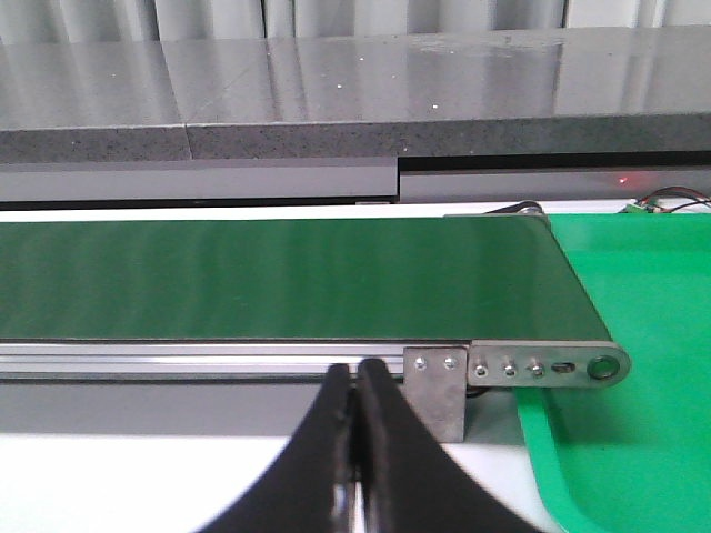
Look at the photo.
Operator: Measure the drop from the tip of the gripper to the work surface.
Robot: about 17.1 centimetres
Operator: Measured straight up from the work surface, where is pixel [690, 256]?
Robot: about 0.0 centimetres
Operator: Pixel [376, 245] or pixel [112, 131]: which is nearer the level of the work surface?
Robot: pixel [376, 245]
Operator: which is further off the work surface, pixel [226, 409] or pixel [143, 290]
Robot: pixel [143, 290]
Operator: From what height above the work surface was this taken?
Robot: about 25.7 centimetres
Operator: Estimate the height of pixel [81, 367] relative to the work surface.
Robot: about 5.4 centimetres
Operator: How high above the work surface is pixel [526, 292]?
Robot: about 7.0 centimetres
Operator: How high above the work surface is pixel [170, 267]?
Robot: about 7.0 centimetres
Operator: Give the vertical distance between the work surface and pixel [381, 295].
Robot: about 7.0 centimetres
